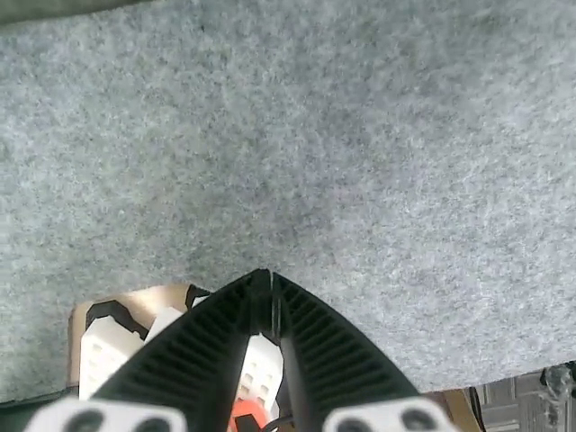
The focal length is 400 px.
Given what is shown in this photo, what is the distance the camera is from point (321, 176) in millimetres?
173

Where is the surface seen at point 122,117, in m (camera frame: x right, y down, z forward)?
(-0.071, -0.040, 0.166)

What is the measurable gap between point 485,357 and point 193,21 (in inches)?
8.14

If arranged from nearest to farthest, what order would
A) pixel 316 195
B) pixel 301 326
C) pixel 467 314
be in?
1. pixel 301 326
2. pixel 316 195
3. pixel 467 314

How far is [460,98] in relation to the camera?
0.16m

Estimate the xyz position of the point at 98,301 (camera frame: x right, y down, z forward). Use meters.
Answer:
(-0.100, 0.043, 0.207)

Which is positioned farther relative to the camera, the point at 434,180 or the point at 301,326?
the point at 434,180

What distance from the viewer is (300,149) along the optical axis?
0.17 metres

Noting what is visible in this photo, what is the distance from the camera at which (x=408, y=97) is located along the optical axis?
15.9cm

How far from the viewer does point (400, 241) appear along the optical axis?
18.4 cm

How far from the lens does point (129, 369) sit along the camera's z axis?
8.4cm

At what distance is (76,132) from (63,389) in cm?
15.5

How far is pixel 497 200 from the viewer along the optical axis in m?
0.17

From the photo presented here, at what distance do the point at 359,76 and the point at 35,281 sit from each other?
182 millimetres

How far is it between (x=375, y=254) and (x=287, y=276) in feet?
0.14

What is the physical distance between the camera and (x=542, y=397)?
3.302 feet

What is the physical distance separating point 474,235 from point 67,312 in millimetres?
204

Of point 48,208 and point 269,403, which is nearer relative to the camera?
point 48,208

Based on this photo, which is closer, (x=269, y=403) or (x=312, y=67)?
(x=312, y=67)

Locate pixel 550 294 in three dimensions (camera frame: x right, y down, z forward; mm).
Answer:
(121, 37, 194)

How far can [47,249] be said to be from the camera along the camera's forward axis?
194 millimetres

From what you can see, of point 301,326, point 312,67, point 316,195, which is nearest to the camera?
point 301,326

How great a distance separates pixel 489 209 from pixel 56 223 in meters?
0.20
